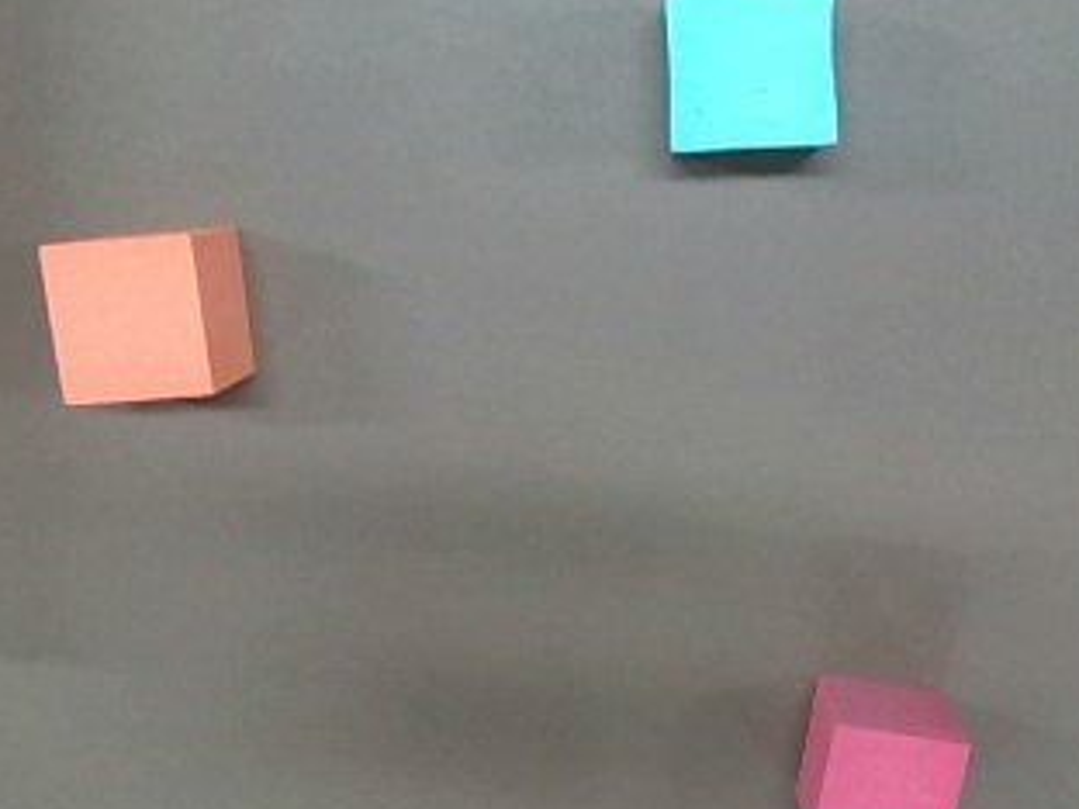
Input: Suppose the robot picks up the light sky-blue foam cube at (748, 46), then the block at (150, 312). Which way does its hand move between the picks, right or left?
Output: Left
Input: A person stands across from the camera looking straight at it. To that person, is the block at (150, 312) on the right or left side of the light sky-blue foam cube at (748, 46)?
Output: Right
